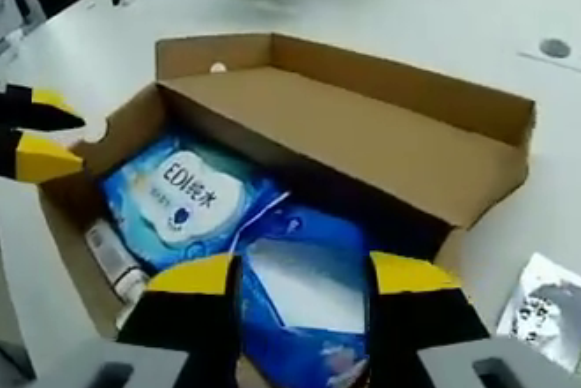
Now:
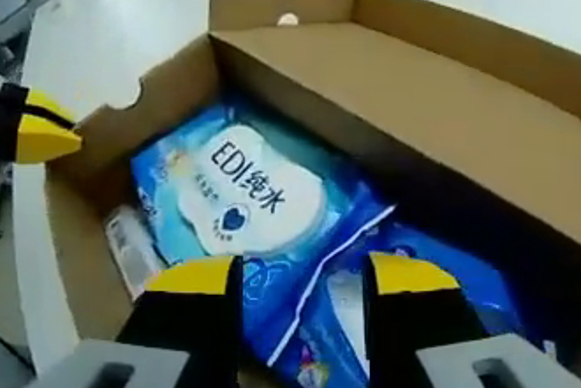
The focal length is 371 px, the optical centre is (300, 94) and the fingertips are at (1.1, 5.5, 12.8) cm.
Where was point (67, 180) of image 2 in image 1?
[54, 202]
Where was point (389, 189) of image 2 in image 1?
[288, 183]
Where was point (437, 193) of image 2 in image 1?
[327, 185]
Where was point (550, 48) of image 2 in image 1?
[427, 74]
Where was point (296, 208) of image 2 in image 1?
[224, 203]
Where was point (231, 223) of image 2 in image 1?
[180, 218]
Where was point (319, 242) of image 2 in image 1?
[238, 221]
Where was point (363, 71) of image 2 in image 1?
[271, 105]
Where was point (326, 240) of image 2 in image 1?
[241, 218]
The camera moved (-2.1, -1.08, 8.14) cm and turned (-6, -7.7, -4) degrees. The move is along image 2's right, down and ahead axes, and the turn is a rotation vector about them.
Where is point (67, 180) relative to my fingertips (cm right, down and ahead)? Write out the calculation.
Match in image 1: (54, 202)
Lens distortion: too large to triangulate
Estimated depth ≈ 21.5 cm
Right of the camera ≈ -16.0 cm
Down from the camera ≈ 6.0 cm
From the fingertips = (right, down, depth) − fingertips = (-16.0, 6.0, 21.5) − (1.1, 5.5, 12.8) = (-17.1, 0.5, 8.7) cm
Would closing now pinch that exact spot? no
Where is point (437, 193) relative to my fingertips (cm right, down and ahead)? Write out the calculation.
Match in image 1: (327, 185)
Lens distortion: too large to triangulate
Estimated depth ≈ 13.6 cm
Right of the camera ≈ 5.4 cm
Down from the camera ≈ 3.9 cm
From the fingertips = (right, down, depth) − fingertips = (5.4, 3.9, 13.6) − (1.1, 5.5, 12.8) = (4.3, -1.6, 0.8) cm
Would closing now pinch that exact spot? maybe
